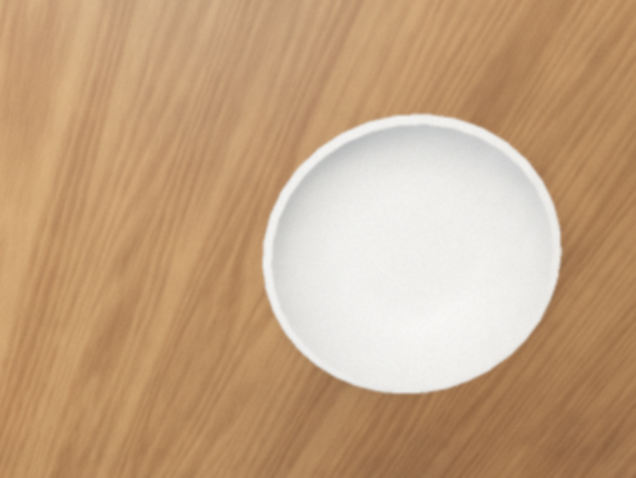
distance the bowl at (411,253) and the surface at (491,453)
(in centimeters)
about 13.6 cm
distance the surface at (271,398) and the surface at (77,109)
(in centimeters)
about 16.0 cm
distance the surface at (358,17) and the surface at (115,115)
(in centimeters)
about 10.7 cm
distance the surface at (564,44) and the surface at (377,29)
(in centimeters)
about 7.6 cm
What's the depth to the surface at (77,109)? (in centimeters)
about 24.8 cm
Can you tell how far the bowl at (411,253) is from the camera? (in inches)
about 10.0 in
